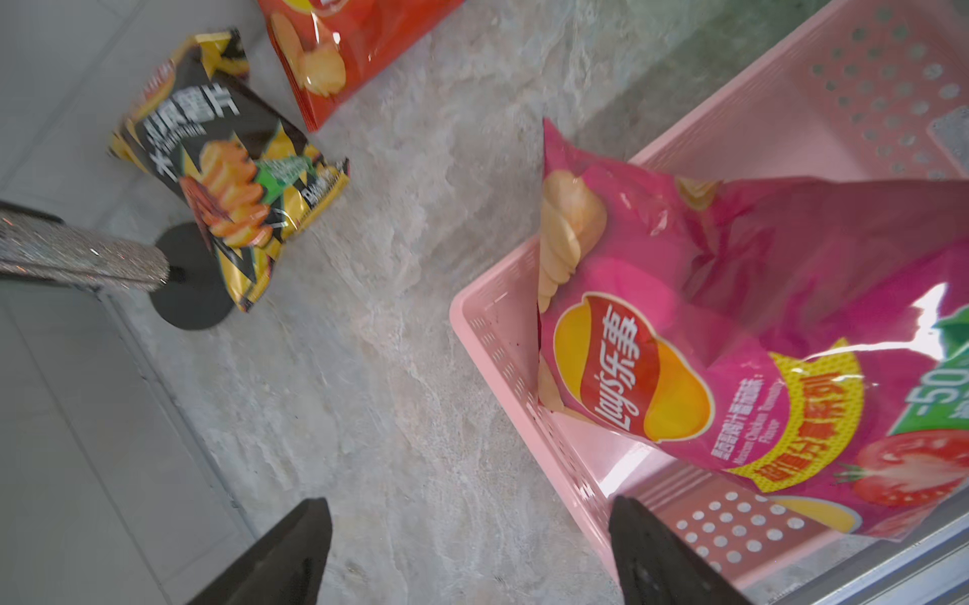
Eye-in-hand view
**Left or right: which way must the jaws travel to line up with the magenta potato chips bag located at (735, 341)? Return JSON.**
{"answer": "right"}

**Does this frame include the black bag? Return JSON.**
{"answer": true}

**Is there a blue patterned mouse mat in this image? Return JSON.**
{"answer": false}

